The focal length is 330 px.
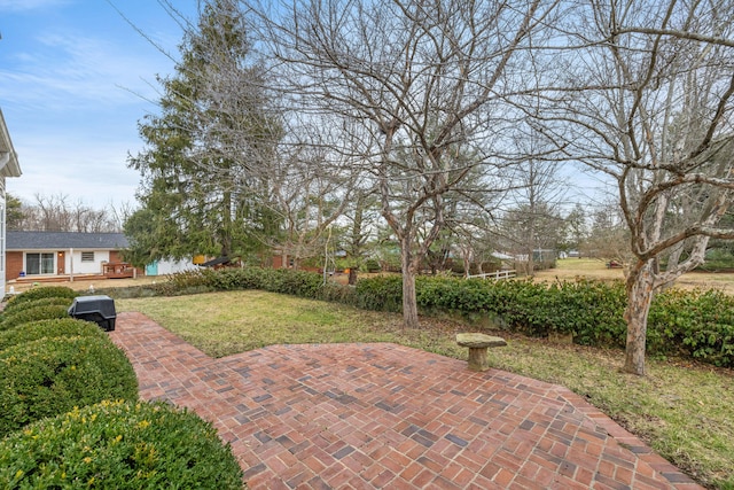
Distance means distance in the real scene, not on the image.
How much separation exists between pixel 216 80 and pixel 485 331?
6.44m

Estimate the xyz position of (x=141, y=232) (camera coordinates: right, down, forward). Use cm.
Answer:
(-1121, -63, 1641)

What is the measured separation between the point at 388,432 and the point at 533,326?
176 inches

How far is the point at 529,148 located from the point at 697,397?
407 cm

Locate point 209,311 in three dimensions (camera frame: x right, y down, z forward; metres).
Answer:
(-4.05, 1.71, 8.48)

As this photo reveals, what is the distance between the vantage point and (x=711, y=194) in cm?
492

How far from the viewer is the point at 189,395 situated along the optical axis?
3.66 m

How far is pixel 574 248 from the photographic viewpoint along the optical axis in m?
18.5

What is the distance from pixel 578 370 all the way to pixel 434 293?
3.40m

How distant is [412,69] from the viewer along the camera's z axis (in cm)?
491

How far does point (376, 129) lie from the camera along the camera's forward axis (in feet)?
23.5

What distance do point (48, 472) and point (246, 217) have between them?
15691mm

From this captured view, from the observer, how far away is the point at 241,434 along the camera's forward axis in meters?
2.92

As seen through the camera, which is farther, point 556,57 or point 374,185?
point 374,185

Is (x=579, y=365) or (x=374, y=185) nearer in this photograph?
(x=579, y=365)

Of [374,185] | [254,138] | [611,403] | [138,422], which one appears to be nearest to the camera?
[138,422]

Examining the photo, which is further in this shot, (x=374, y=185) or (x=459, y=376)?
(x=374, y=185)

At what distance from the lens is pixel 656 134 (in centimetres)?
528

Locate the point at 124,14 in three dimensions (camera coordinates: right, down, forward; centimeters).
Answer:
(-252, -239, 343)

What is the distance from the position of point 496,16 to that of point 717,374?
554cm

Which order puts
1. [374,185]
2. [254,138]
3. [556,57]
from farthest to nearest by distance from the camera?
1. [374,185]
2. [254,138]
3. [556,57]

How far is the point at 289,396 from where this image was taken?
3.65 m

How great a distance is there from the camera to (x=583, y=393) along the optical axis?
3.81m
